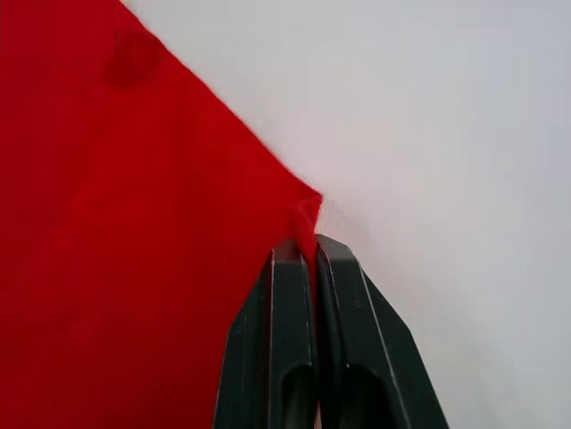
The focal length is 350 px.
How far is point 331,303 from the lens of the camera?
6.5 centimetres

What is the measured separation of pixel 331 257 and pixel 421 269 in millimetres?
50

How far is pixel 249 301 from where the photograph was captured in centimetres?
6.9

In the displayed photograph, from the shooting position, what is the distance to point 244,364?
5.8 centimetres

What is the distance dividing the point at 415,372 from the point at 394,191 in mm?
78

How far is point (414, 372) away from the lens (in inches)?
2.24

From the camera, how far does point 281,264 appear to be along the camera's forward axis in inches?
2.87

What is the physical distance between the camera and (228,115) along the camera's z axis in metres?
0.140

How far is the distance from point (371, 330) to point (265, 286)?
0.022 metres

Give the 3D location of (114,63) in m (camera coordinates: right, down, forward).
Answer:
(-0.078, -0.068, 0.157)

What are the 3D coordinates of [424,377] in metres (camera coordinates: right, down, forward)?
(0.022, 0.027, 0.056)

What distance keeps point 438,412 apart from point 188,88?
0.140m

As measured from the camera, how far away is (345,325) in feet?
0.200

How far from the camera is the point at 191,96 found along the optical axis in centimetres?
14.4

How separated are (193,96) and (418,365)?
0.128 metres

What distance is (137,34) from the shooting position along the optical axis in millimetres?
162

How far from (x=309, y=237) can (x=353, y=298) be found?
0.079ft

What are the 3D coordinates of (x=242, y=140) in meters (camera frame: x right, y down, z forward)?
(-0.016, -0.026, 0.130)
